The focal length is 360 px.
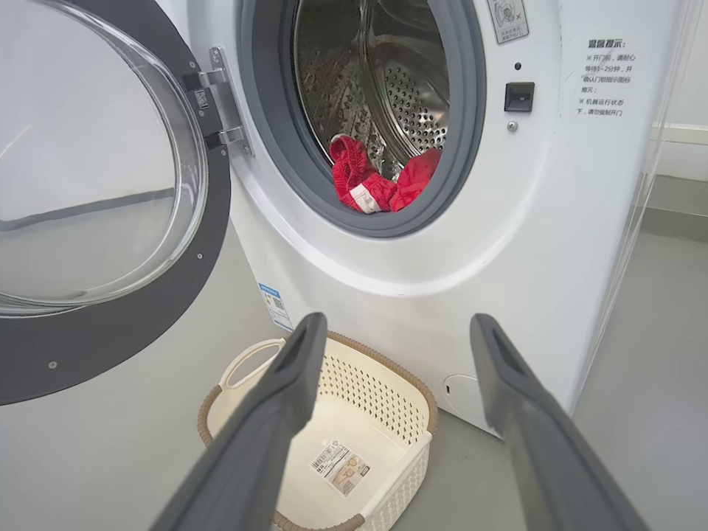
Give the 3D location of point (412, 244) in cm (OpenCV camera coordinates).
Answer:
(7.3, -2.6, 45.0)

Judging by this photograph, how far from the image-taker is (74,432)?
2.247 ft

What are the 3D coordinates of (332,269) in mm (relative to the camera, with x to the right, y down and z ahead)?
(-33, 7, 566)

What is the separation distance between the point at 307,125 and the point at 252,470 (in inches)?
22.94

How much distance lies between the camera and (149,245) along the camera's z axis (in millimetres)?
506

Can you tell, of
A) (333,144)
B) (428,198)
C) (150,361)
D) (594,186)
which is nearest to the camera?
(594,186)

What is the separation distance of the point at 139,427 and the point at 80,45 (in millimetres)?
602

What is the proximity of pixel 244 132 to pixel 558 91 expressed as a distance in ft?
1.414

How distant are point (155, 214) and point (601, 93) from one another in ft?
1.689

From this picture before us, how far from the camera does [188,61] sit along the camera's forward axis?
19.60 inches

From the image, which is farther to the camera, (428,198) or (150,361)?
(150,361)

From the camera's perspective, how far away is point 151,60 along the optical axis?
0.469 m

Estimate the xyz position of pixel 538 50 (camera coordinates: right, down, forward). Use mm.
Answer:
(137, -161, 269)

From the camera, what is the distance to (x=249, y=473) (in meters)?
0.061

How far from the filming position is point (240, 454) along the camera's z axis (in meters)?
0.064

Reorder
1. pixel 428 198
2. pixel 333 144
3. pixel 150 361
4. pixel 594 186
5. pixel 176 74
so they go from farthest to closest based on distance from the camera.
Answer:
pixel 150 361, pixel 333 144, pixel 176 74, pixel 428 198, pixel 594 186

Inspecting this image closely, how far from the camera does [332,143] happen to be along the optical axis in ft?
1.923

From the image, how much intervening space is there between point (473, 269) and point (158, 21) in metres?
0.474

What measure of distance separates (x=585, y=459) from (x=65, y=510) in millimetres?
780

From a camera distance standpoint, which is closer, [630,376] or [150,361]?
[630,376]

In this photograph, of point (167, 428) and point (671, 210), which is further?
point (671, 210)

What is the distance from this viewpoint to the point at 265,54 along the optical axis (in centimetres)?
49.2

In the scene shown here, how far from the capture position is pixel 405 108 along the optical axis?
0.778 meters
